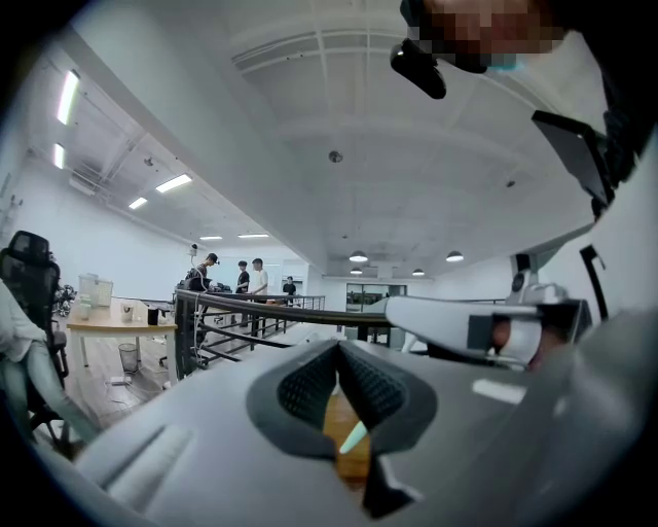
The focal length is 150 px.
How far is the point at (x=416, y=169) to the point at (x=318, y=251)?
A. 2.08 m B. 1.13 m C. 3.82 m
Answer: C
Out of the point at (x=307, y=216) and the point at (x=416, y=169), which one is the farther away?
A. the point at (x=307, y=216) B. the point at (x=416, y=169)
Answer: A
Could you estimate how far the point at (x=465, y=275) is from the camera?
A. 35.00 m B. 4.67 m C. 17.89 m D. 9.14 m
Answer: B
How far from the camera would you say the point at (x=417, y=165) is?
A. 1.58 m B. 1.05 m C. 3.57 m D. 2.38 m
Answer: D
